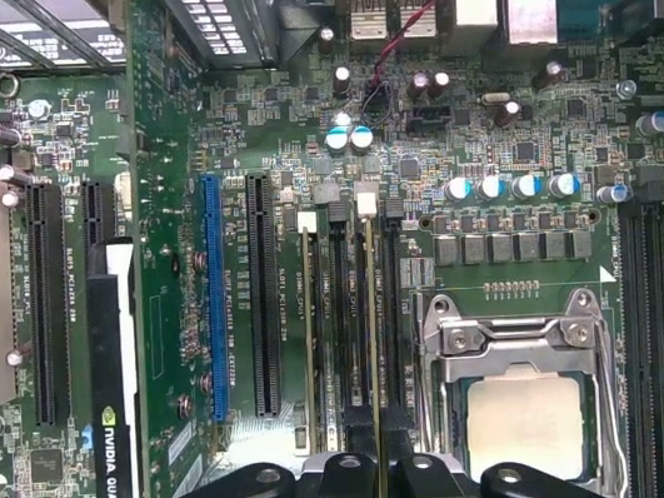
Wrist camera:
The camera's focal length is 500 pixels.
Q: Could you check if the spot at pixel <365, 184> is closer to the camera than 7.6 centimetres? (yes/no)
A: no
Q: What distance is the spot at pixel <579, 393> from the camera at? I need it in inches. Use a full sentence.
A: Relative to the camera, the spot at pixel <579, 393> sits at a depth of 7.3 inches.
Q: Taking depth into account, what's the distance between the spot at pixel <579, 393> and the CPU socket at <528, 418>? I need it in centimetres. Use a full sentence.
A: Taking depth into account, the spot at pixel <579, 393> and the CPU socket at <528, 418> are 2.2 centimetres apart.
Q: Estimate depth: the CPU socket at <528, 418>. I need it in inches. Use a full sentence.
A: The estimated depth of the CPU socket at <528, 418> from the camera is 7.3 inches.
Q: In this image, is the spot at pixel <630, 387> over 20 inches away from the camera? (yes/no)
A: no
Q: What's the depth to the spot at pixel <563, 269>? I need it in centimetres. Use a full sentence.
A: The estimated depth of the spot at pixel <563, 269> from the camera is 19.0 centimetres.
